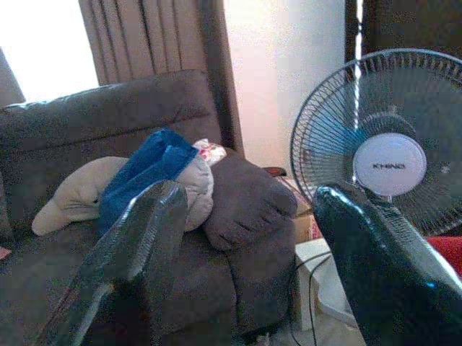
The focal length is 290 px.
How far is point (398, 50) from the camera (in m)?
0.51
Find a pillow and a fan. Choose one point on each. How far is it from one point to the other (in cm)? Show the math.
Pillow: at (74, 202), depth ≈ 100.5 cm
Fan: at (366, 149), depth ≈ 48.7 cm
Difference in the image plane ≈ 78.5 cm
Depth difference = 100.5 - 48.7 = 51.8 cm
Straight-line distance = √(difference in the image plane² + depth difference²) = √(78.5² + 51.8²) = 94.1 cm
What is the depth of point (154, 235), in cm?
6.8
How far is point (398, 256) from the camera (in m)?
0.06
